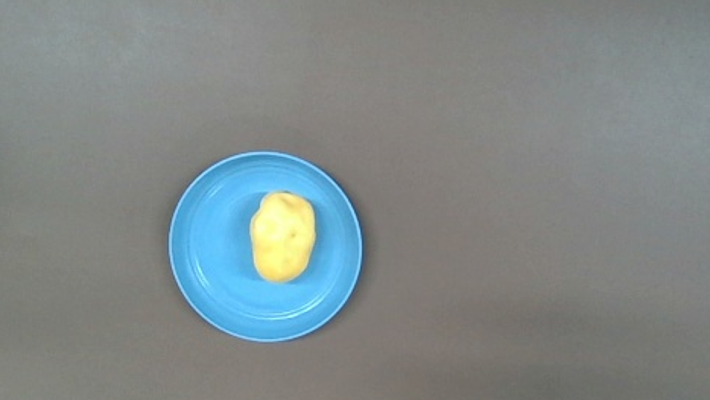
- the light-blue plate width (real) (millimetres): 199
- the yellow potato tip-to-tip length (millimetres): 89
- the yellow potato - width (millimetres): 62
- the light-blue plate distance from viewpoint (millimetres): 637
